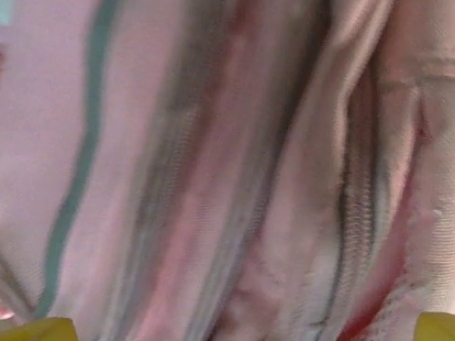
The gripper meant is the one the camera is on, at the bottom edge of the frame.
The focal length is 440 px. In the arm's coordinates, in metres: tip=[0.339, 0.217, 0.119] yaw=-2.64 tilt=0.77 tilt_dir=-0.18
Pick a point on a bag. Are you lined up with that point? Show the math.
Bag: pixel (223, 138)
Spot straight below the gripper: (310, 304)
Gap right in the image ≈ -0.034 m
Gap up in the image ≈ 0.047 m
Image right, in the arm's axes = (cos(yaw), sin(yaw)) = (cos(-2.64), sin(-2.64)) = (-0.877, -0.481)
Image up, in the arm's axes = (-sin(yaw), cos(yaw)) = (0.481, -0.877)
Move = gap right · image right + gap up · image up = -0.034 · (-0.877, -0.481) + 0.047 · (0.481, -0.877) = (0.052, -0.025) m
Target = tip + move = (0.339, 0.217) + (0.052, -0.025) = (0.391, 0.192) m
Length of the move = √(0.052² + (-0.025)²) = 0.058 m
Lined up (within 0.02 m)? 0.058 ≥ 0.02, so no
